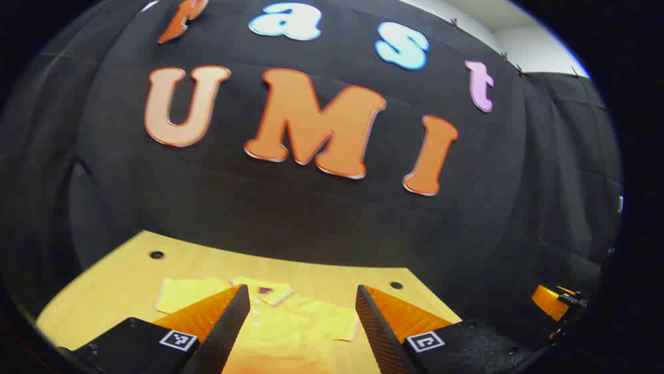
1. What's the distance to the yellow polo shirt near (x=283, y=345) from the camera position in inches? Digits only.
13.3
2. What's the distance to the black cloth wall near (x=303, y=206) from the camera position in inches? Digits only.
26.0
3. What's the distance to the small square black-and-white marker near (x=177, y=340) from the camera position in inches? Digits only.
1.9
